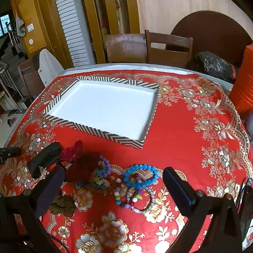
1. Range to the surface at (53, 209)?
About 0.164 m.
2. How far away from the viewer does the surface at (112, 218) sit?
About 0.174 m.
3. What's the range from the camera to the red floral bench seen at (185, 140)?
About 0.278 m.
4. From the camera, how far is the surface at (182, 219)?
About 0.161 m.
